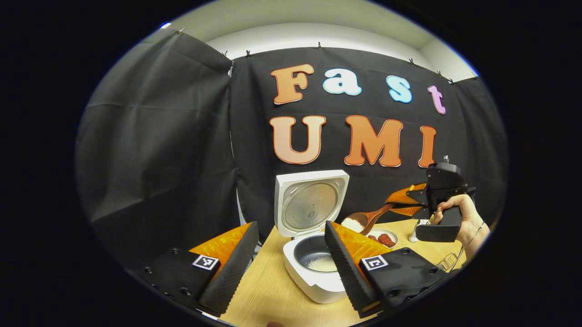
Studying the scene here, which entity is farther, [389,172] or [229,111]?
[229,111]

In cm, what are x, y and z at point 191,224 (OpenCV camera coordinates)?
(-49.3, 33.3, 53.5)

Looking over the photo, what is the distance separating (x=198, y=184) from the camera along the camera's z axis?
2.039 ft

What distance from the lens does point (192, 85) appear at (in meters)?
0.53

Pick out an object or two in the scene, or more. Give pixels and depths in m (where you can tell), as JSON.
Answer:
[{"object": "wooden spoon", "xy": [363, 220], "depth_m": 0.304}, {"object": "dark inner pot", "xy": [312, 256], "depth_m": 0.412}, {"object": "white rice cooker", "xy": [313, 281]}]

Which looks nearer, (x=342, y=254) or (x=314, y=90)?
(x=342, y=254)

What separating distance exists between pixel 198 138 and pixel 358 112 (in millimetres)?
899

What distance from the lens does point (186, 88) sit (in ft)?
1.65

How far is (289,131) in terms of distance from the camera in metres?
0.84

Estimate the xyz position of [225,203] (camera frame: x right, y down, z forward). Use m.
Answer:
(-0.406, 0.269, 0.801)

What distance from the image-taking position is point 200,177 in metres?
0.64

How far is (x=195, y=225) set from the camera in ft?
1.82

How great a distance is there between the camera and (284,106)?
82.8cm

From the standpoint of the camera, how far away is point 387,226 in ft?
2.07

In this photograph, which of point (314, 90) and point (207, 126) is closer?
point (207, 126)

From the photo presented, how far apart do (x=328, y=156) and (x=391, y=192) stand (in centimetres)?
48.7

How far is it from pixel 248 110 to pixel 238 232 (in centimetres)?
92.0

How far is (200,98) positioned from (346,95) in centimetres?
84.4
